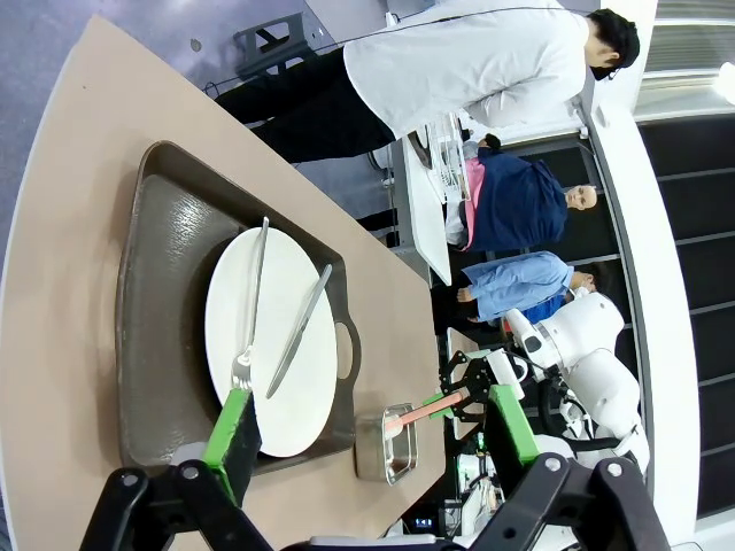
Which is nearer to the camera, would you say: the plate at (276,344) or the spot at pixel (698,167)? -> The plate at (276,344).
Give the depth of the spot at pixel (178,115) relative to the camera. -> Roughly 37 centimeters.
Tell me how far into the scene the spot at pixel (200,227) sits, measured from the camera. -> Roughly 39 centimeters.
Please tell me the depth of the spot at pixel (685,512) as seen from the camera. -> Roughly 307 centimeters.
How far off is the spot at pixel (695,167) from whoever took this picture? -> Roughly 362 centimeters.
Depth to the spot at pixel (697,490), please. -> Roughly 308 centimeters.
